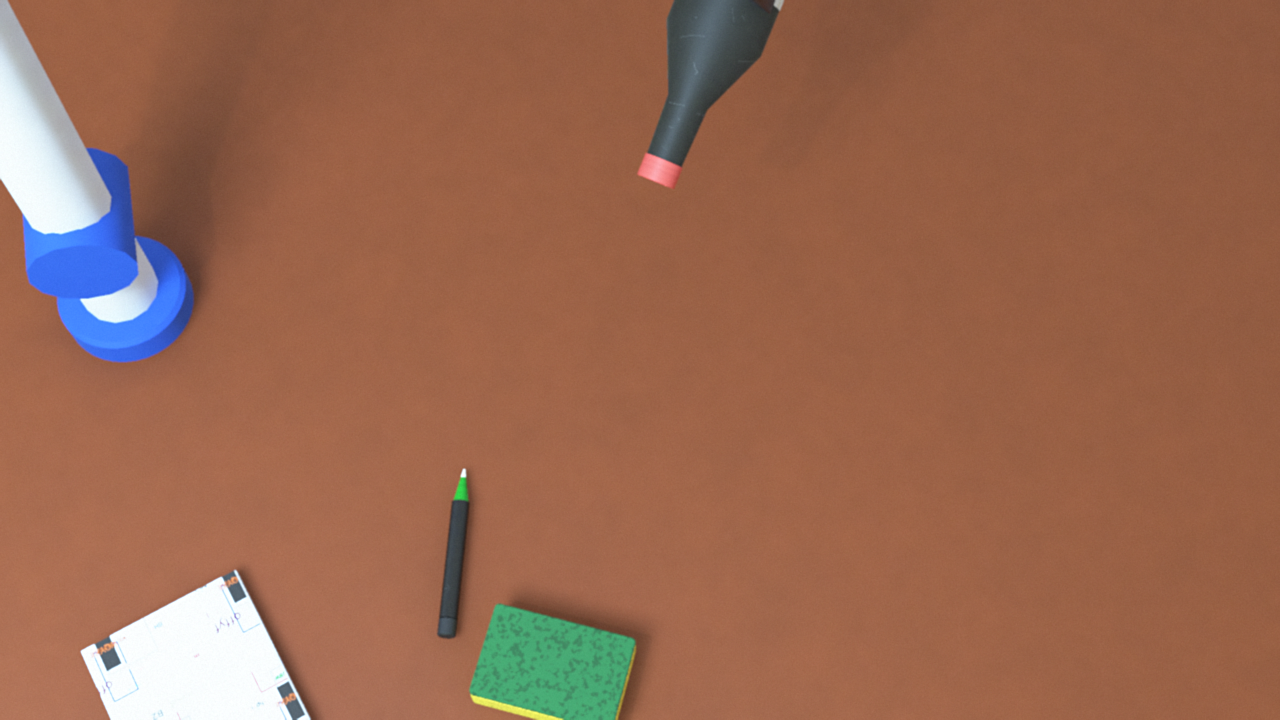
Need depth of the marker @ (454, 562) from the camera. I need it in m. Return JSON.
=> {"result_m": 1.28}
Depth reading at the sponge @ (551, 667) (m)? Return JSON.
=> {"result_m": 1.23}
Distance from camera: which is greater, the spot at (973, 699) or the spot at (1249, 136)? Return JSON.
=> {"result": "spot at (1249, 136)"}
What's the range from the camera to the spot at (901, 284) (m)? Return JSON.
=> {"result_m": 1.41}
